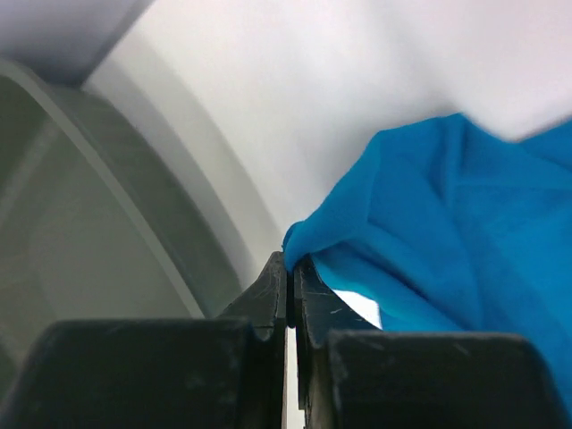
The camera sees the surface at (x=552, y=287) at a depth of 0.16 metres.
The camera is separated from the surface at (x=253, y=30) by 0.19 metres.
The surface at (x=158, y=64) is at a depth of 0.21 metres.
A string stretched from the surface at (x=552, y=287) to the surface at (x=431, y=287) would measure 0.05 metres.
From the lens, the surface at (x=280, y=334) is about 0.07 metres away.
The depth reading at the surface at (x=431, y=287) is 0.17 metres.
